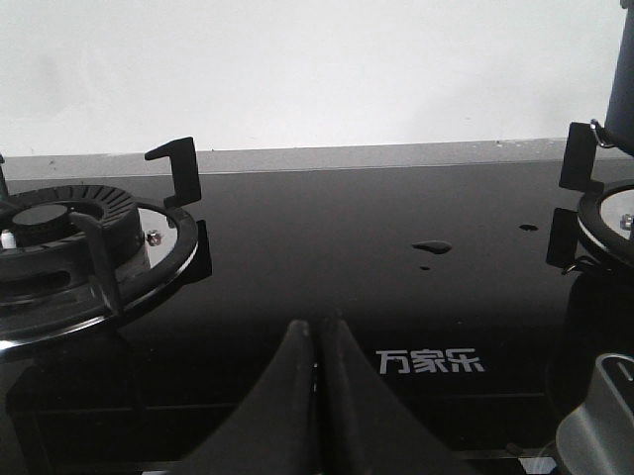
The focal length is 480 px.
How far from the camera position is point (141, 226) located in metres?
0.32

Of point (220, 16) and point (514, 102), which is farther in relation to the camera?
point (514, 102)

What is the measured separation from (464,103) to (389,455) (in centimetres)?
52.8

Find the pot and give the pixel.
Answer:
(624, 70)

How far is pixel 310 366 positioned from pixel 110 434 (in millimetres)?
140

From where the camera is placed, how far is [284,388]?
7.7cm

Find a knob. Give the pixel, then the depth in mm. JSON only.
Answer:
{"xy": [598, 426], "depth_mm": 159}

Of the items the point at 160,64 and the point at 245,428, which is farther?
the point at 160,64

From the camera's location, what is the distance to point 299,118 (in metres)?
0.54

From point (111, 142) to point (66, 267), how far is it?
31.5 cm

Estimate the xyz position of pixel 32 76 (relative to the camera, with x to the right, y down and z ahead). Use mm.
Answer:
(-299, -145, 512)

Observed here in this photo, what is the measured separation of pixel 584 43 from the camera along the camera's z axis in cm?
51.5

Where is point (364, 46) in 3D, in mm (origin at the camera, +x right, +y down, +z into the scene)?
(48, -178, 510)

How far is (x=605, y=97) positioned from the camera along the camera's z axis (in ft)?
1.77

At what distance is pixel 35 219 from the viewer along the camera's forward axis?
0.959 ft

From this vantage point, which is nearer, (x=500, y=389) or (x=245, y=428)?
(x=245, y=428)

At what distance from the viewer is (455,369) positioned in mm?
213

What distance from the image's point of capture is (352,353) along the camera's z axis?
0.09 metres

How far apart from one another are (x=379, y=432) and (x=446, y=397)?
15.3 cm
